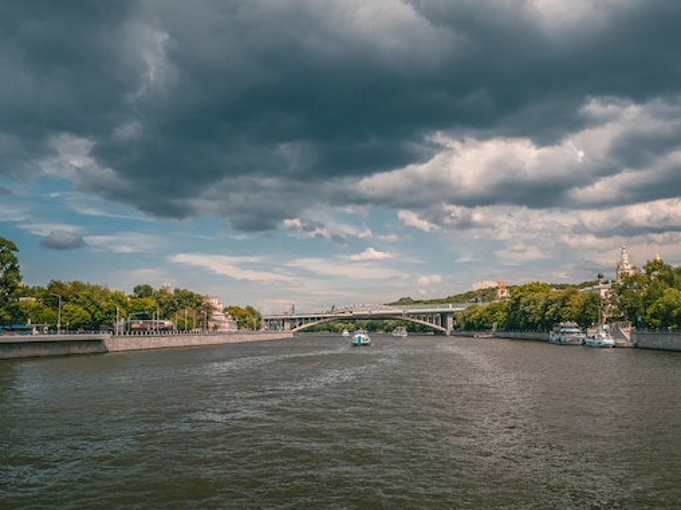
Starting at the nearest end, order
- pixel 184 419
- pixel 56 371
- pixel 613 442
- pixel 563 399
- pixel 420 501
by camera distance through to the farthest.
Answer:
1. pixel 420 501
2. pixel 613 442
3. pixel 184 419
4. pixel 563 399
5. pixel 56 371

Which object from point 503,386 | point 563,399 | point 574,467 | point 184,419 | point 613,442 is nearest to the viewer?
point 574,467

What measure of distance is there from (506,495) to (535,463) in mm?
4062

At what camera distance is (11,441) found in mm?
24891

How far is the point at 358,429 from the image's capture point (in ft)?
87.9

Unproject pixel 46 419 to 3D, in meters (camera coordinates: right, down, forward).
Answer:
(-13.97, 7.85, 30.15)

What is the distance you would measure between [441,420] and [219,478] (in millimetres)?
13286

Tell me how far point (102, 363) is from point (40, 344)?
1344cm

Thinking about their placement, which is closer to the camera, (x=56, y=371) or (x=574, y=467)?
(x=574, y=467)

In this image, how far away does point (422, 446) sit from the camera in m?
23.3

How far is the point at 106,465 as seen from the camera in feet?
67.7

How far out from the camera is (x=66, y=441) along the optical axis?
81.2ft

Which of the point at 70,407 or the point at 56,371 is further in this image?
the point at 56,371

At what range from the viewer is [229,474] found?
1928 cm

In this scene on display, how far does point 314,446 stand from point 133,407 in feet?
49.5

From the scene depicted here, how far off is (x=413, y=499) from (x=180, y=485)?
6720 millimetres

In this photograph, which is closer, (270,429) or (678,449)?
(678,449)

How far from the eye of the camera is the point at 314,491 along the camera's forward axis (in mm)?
17259

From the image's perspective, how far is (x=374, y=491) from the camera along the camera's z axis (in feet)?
56.4

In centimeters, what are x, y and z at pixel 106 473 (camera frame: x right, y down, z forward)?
(-723, 677, 1957)

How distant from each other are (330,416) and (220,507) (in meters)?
14.7

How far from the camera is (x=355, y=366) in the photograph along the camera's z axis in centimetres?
6812

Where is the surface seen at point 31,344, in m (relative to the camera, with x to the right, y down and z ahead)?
(-37.91, 11.06, 77.99)
